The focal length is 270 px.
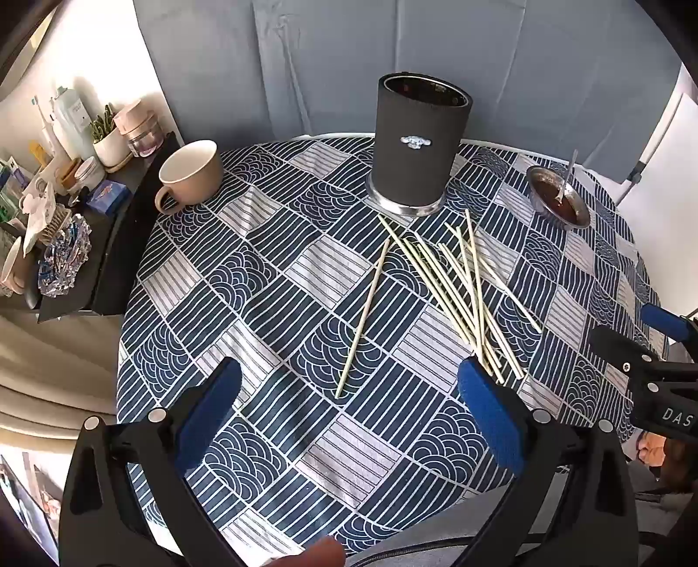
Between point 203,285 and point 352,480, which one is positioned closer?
point 352,480

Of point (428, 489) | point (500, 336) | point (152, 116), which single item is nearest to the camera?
point (428, 489)

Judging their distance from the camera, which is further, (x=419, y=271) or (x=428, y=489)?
(x=419, y=271)

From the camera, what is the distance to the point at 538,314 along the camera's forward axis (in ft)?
0.934

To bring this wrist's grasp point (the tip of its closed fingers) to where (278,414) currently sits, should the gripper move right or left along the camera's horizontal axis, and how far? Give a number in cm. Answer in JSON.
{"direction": "left", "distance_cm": 6.8}

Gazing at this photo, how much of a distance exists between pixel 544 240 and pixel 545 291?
9.7 centimetres

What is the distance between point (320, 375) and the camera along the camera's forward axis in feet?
0.837

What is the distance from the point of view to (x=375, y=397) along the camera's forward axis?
24.6 cm

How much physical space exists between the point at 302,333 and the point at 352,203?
7.39 inches

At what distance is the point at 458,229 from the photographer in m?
0.331

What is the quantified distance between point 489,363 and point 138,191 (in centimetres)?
52.9

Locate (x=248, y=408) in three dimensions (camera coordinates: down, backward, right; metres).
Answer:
(0.126, -0.237, -0.101)

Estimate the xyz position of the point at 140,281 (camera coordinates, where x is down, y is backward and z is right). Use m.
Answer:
(-0.003, -0.297, -0.294)

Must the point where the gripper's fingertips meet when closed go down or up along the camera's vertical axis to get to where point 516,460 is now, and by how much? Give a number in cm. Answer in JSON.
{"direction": "down", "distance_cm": 1.8}

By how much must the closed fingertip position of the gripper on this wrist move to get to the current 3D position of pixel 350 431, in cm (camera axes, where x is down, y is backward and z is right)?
(10.7, -10.0, 0.2)

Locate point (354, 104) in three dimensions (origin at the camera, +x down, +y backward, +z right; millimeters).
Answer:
(-300, -376, 11)

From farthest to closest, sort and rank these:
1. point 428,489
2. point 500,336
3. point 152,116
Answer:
point 152,116
point 500,336
point 428,489

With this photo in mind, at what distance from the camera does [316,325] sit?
279 millimetres

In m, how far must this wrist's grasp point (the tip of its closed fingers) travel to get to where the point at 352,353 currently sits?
0.136

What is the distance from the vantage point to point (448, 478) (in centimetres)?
20.3

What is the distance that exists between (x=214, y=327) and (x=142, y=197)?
25.0cm

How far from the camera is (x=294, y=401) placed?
0.241m

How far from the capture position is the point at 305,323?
0.280 meters

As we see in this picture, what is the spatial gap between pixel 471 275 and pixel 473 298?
3.5 centimetres

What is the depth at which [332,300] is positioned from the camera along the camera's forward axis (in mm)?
292

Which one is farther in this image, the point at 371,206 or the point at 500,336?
the point at 371,206

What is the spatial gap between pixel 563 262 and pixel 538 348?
0.556 ft
